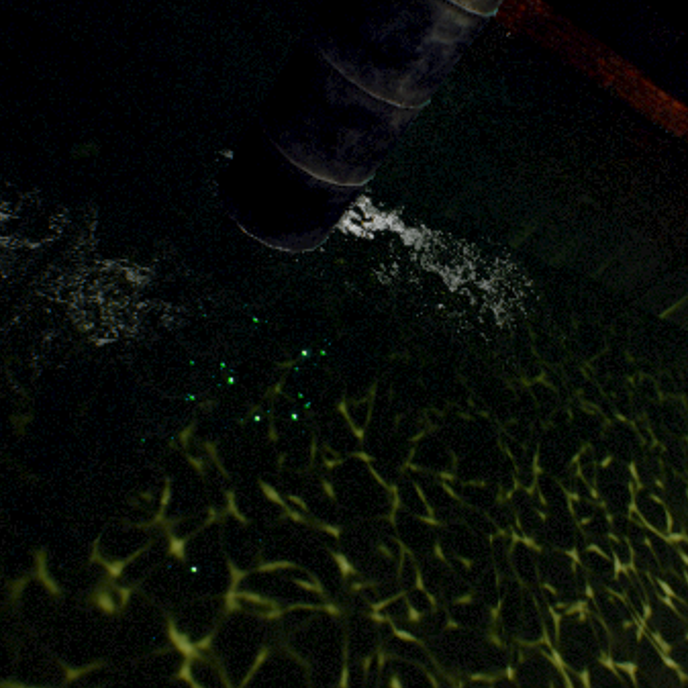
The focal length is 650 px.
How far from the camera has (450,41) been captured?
244cm

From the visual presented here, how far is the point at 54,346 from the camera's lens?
685 centimetres

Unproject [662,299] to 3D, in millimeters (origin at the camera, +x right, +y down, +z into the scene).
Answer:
(5998, -855, 11606)

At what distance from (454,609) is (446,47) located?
6.63 meters

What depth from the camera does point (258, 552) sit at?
23.2ft

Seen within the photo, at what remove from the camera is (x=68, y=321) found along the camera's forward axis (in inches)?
278

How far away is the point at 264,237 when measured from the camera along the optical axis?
3273 millimetres

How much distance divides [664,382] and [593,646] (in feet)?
17.6

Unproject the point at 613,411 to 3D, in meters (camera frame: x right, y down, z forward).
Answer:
(4.62, 1.11, 10.94)

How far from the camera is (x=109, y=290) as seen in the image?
749 centimetres

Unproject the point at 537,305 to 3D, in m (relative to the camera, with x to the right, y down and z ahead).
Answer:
(3.35, -0.70, 10.88)

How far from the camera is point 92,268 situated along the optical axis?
7520 millimetres

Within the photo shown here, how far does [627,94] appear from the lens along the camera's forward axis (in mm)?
8289

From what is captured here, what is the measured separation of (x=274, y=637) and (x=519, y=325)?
19.5 ft

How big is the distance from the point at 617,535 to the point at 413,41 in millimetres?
9183

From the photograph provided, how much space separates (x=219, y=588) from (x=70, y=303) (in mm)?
3183

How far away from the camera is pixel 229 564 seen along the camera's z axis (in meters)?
6.88
